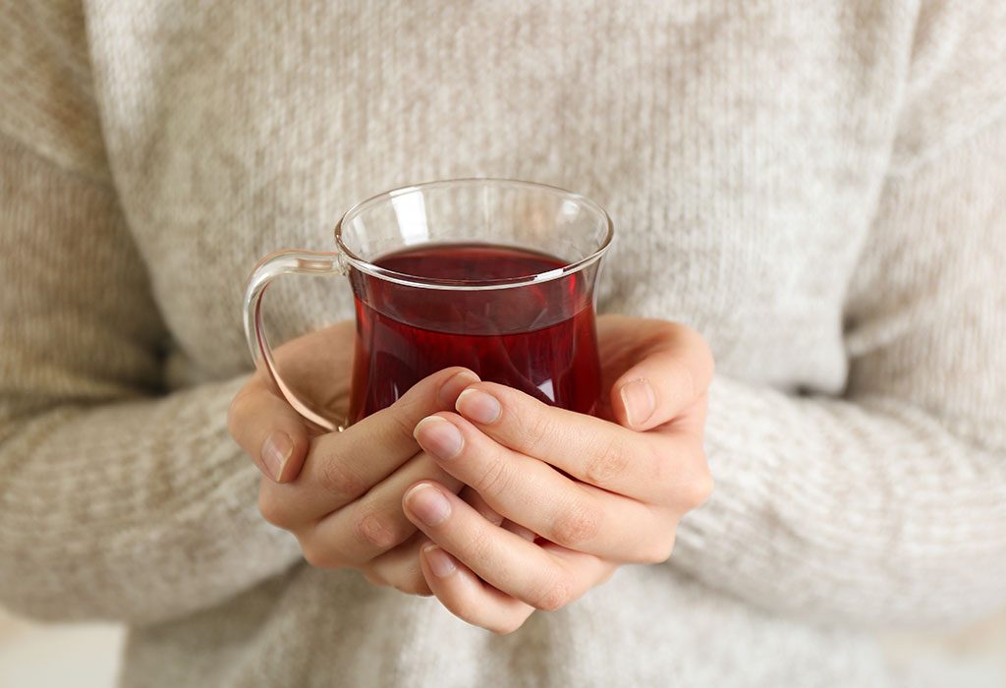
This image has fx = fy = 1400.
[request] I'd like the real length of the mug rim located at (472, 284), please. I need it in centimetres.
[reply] 7.9 centimetres
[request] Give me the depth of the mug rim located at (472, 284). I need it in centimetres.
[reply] 38.9 centimetres
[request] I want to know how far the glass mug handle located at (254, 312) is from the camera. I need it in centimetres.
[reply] 44.1 centimetres
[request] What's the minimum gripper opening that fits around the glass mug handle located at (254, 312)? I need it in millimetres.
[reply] 32 millimetres
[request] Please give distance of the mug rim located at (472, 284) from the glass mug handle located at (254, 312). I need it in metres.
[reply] 0.087 metres
